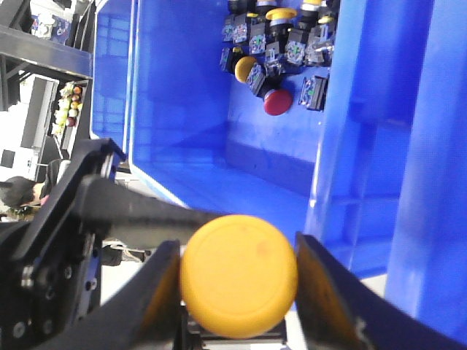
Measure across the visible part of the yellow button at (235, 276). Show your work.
Real size: about 3.3 cm
Endpoints: (180, 276), (297, 276)
Apparent size = 297 - 180 = 117 px
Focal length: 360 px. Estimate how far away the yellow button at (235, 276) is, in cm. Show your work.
Depth = focal length * real size / apparent size = 360 * 3.3 / 117 = 10.2 cm
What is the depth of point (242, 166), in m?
0.528
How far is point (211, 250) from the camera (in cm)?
10.2
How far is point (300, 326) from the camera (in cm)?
11.3
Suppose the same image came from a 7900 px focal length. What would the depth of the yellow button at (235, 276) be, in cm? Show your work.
Depth = focal length * real size / apparent size = 7900 * 3.3 / 117 = 222.8 cm
